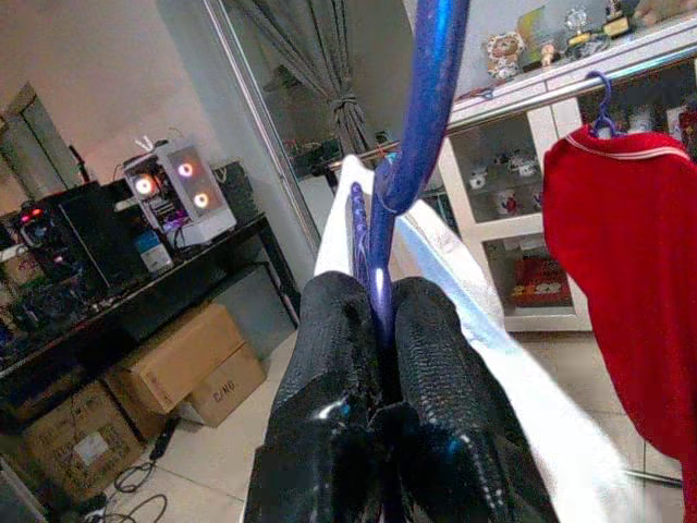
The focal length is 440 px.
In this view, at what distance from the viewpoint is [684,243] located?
1.887ft

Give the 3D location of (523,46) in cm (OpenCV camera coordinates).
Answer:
(52.4, -62.6, 130.5)

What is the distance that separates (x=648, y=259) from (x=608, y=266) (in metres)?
0.084

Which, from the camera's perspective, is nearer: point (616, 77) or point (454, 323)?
point (454, 323)

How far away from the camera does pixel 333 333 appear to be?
72mm

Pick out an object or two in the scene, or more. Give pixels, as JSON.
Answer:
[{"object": "blue hanger", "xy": [419, 119]}]

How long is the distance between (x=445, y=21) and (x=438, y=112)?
0.012 metres

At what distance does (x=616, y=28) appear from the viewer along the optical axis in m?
1.180

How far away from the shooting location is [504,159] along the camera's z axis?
1.325m

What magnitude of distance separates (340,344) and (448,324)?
0.066 ft

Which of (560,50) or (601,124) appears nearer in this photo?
(601,124)

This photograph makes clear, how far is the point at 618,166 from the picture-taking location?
2.062 feet

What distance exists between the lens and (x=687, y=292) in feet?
1.967

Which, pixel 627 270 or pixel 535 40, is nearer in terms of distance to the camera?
pixel 627 270

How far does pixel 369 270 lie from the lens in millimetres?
86

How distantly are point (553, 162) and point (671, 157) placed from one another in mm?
221

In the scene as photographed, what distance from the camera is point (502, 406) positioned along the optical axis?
64 millimetres

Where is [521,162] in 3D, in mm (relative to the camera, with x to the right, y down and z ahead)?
(512, -275, 1292)
